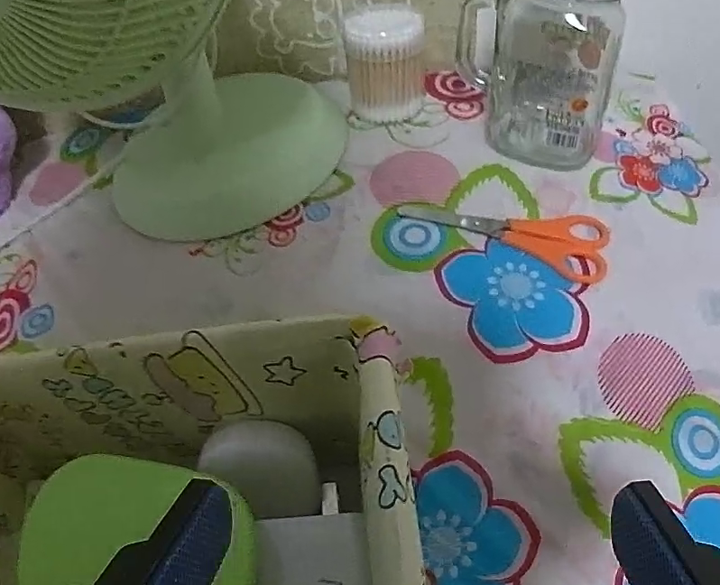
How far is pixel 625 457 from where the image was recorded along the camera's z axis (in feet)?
0.74

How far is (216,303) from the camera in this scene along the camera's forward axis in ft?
1.01

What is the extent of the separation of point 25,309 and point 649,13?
0.54 metres

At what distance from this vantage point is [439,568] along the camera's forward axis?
8.18 inches

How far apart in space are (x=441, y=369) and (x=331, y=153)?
0.17 m

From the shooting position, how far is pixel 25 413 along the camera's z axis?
0.630ft

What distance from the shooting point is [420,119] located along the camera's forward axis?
0.39 m

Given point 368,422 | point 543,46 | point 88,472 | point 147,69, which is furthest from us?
point 543,46

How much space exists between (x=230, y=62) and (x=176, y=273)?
0.21 m

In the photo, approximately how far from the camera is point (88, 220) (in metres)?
0.37

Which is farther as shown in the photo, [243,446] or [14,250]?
[14,250]

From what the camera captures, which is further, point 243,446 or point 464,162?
point 464,162

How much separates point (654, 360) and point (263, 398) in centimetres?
19.5

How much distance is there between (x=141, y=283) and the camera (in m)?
0.32

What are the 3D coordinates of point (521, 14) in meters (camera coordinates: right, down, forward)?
(0.087, -0.160, 0.279)

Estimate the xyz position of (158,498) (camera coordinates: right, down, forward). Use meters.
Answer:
(-0.068, 0.066, 0.167)

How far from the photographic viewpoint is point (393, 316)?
0.29m

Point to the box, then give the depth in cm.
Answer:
[401, 533], 13.0 cm
